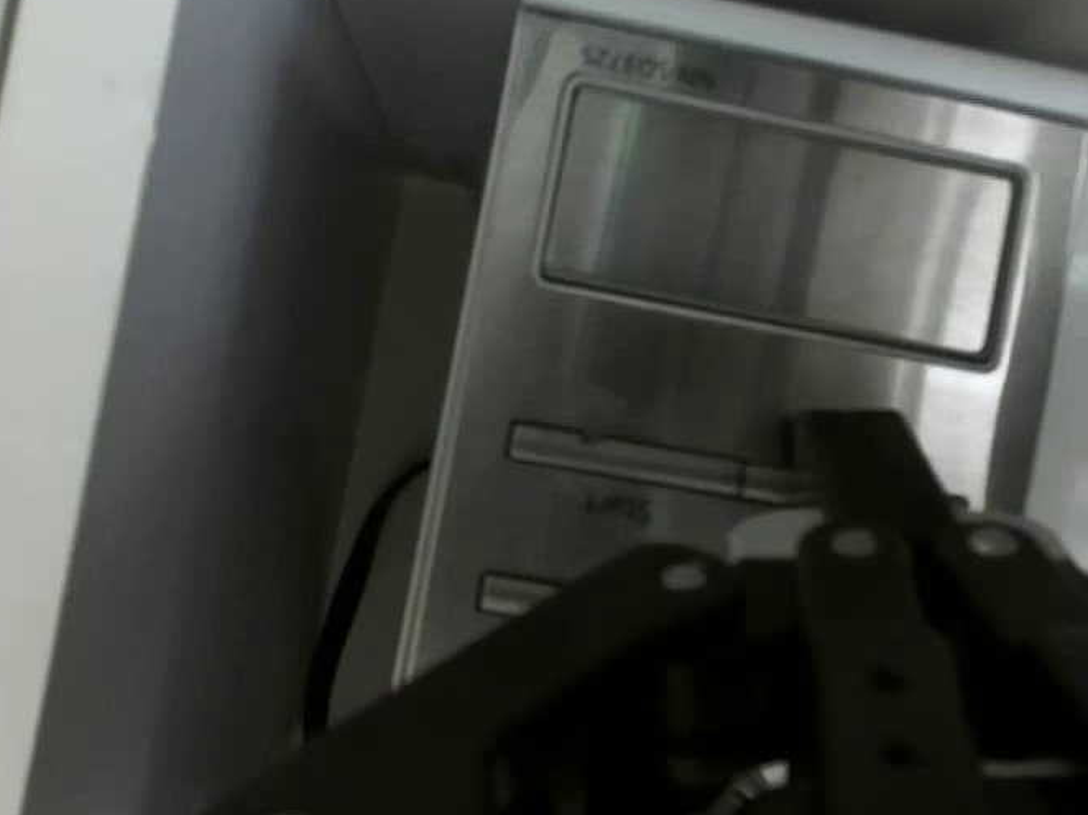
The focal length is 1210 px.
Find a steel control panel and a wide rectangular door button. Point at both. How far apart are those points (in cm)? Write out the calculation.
Steel control panel: pixel (714, 386), depth ≈ 17.1 cm
Wide rectangular door button: pixel (779, 219), depth ≈ 17.1 cm
Difference across the image ≈ 2.6 cm
Depth difference = 17.1 - 17.1 = 0.0 cm
Total distance = √(difference across the image² + depth difference²) = √(2.6² + 0.0²) = 2.6 cm
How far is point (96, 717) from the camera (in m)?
0.183
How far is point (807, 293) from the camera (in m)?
0.172
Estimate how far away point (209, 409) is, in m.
0.224
